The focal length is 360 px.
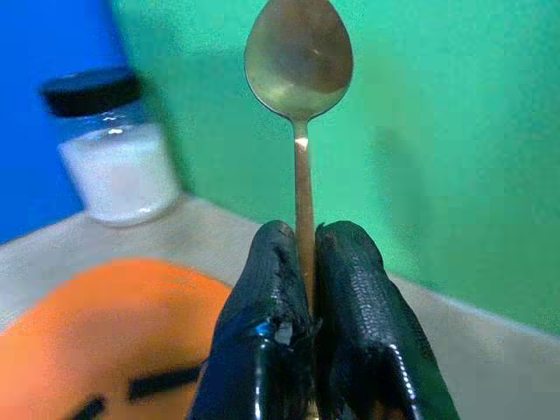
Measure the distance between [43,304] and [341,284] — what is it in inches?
12.69

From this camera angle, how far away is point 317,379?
0.230ft

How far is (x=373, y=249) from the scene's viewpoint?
8.3 centimetres

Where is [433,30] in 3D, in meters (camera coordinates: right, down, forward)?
(0.083, -0.096, 0.189)

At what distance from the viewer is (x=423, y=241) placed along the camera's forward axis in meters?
0.26

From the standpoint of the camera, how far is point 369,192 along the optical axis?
0.888 ft

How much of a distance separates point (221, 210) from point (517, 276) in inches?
12.03

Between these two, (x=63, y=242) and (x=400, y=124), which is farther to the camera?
(x=63, y=242)

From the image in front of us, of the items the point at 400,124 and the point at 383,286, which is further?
the point at 400,124

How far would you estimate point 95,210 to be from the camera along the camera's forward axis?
405mm

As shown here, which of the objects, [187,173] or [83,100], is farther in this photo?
[187,173]

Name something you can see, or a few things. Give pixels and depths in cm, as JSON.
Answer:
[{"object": "golden spoon", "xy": [300, 62], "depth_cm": 12.6}]

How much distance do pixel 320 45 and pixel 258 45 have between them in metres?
0.02

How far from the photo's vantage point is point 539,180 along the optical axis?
7.62 inches

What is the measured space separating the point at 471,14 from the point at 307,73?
11.1 cm

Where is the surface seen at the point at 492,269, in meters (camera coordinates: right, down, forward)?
(0.143, 0.042, 0.238)

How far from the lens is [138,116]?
37.6cm

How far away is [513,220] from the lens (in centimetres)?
21.3
